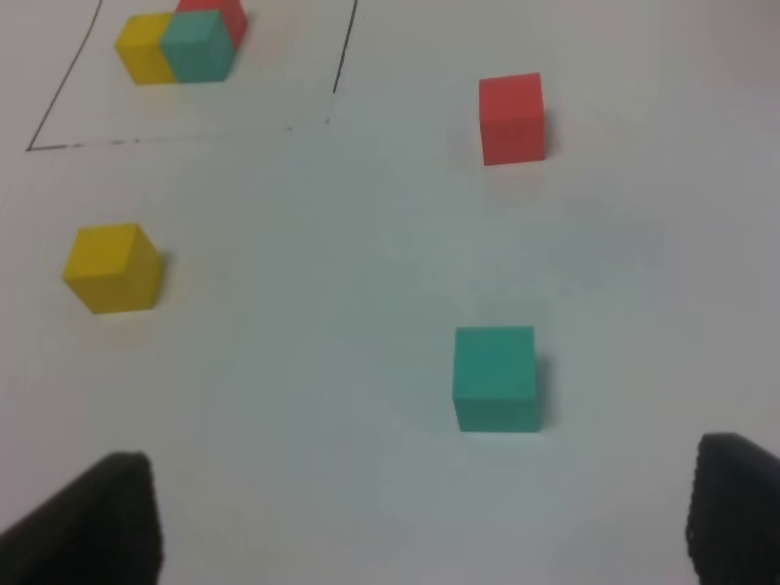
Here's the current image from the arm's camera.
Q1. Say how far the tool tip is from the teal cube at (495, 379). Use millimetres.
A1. 248 mm

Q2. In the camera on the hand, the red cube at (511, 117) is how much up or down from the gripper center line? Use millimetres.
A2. up 1 mm

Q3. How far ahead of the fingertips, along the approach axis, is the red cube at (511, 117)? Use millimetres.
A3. 374 mm

